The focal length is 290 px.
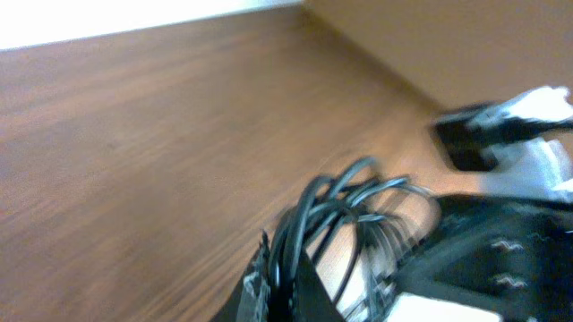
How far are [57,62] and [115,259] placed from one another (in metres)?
0.303

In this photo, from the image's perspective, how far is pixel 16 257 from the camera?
9.63 inches

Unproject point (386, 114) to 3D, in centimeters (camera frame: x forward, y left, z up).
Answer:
(64.0, -21.9, 10.6)

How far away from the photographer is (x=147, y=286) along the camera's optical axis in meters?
0.266

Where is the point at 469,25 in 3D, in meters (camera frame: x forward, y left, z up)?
(0.672, -0.427, 0.319)

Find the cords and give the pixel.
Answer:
[313, 215]

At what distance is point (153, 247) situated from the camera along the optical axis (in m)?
0.290

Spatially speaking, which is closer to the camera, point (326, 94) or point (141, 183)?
point (141, 183)

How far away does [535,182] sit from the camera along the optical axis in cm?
17.5

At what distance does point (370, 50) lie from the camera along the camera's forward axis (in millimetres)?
830

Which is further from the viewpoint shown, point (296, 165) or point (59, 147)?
point (296, 165)

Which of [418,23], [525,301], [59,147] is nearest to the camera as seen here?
[525,301]

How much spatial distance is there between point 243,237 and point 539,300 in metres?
0.257

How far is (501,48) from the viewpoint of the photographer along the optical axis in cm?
65.7

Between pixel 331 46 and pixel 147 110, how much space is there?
539mm

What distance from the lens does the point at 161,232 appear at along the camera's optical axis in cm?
30.2

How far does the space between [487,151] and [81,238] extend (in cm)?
34.3

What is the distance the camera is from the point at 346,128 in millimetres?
547
